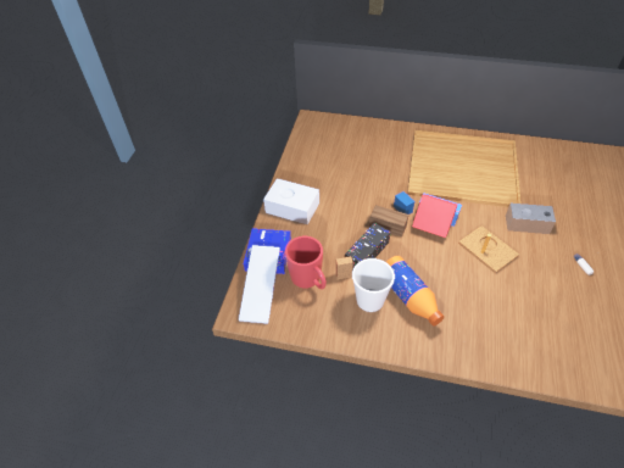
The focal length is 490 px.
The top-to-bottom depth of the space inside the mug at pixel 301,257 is 3 inches.
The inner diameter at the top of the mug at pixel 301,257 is 3 inches.
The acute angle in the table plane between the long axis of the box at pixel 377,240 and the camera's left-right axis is 51°.
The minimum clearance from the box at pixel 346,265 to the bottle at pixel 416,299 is 2 inches.
